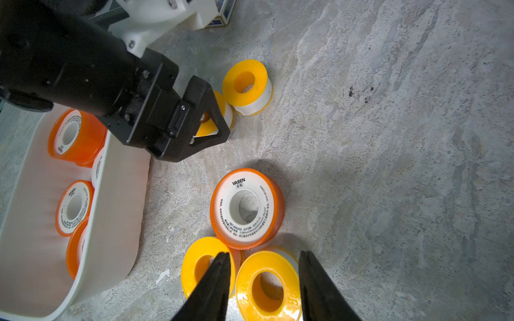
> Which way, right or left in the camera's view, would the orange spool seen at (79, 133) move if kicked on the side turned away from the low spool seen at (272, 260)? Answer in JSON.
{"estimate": "right"}
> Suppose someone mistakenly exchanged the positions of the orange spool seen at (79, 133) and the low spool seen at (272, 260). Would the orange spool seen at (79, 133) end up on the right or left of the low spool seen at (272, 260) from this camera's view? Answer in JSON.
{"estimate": "right"}
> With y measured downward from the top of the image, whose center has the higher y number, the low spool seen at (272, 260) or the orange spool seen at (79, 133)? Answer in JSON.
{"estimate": "the low spool"}
